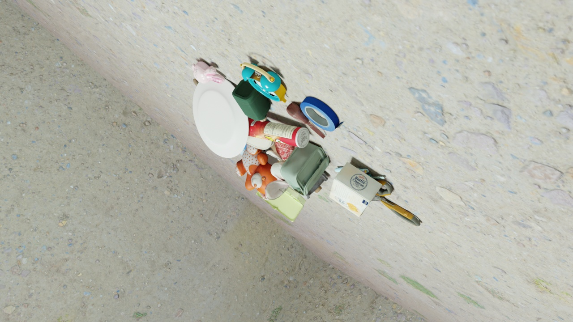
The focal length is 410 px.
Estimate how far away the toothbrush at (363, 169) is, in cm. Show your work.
Edges: (334, 169), (369, 170)
Actual size parallel to the image plane ≈ 9.2 cm
Size in the image = √((369 - 334)² + (170 - 169)²) = 35 px
Distance from the camera = focal length × actual size / size in the image = 410 × 9.2 / 35 = 107.8 cm
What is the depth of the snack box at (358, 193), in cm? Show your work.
Edges: (335, 176), (371, 200)
Actual size parallel to the image plane ≈ 11.5 cm
Size in the image = √((371 - 335)² + (200 - 176)²) = 43 px
Distance from the camera = focal length × actual size / size in the image = 410 × 11.5 / 43 = 109.7 cm
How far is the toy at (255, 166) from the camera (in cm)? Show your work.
Edges: (238, 160), (276, 180)
Actual size parallel to the image plane ≈ 13.6 cm
Size in the image = √((276 - 238)² + (180 - 160)²) = 43 px
Distance from the camera = focal length × actual size / size in the image = 410 × 13.6 / 43 = 129.7 cm
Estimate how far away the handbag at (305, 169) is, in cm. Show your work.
Edges: (322, 148), (291, 186)
Actual size parallel to the image plane ≈ 13.3 cm
Size in the image = √((322 - 291)² + (186 - 148)²) = 49 px
Distance from the camera = focal length × actual size / size in the image = 410 × 13.3 / 49 = 111.3 cm
